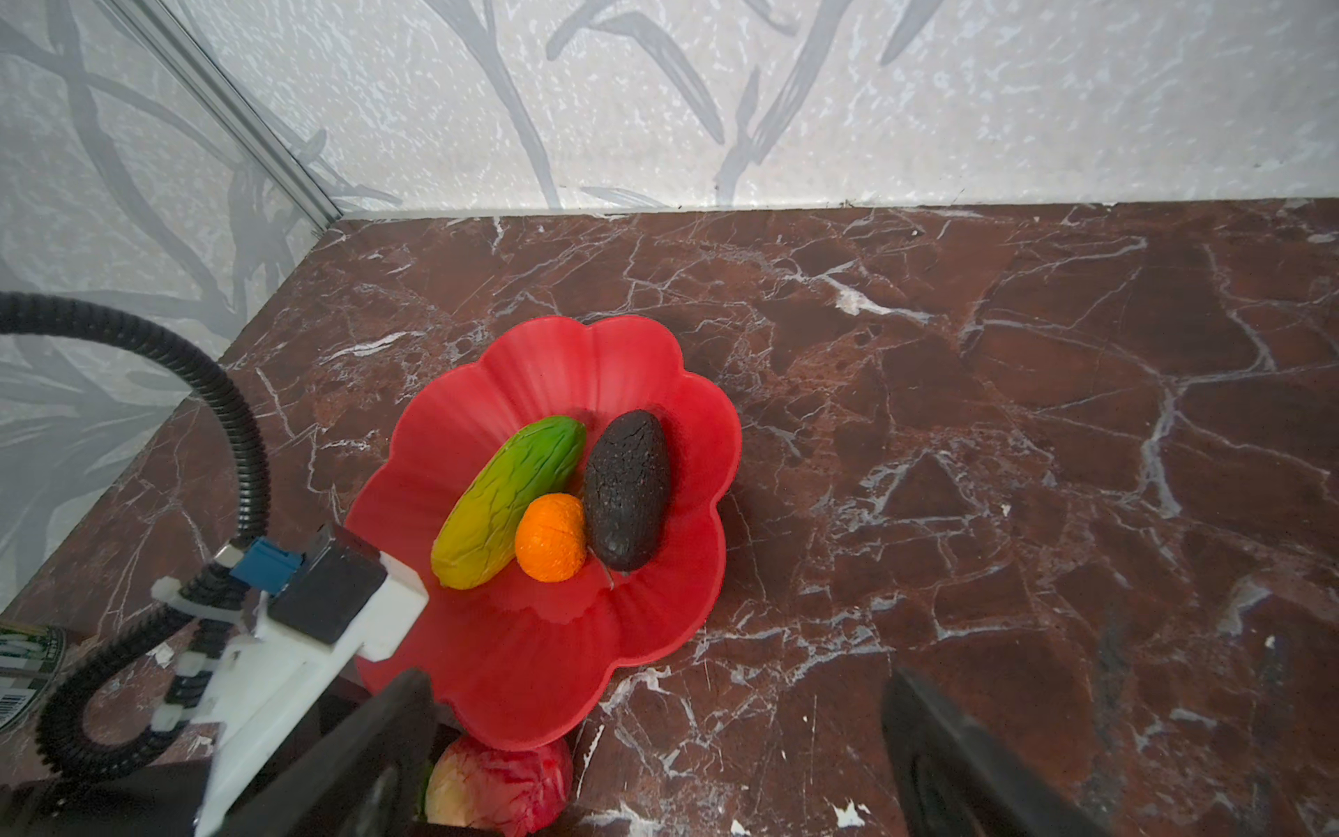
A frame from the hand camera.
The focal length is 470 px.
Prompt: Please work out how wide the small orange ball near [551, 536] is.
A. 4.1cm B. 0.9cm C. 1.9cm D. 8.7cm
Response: A.

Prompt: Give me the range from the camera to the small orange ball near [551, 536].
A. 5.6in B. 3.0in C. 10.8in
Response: C.

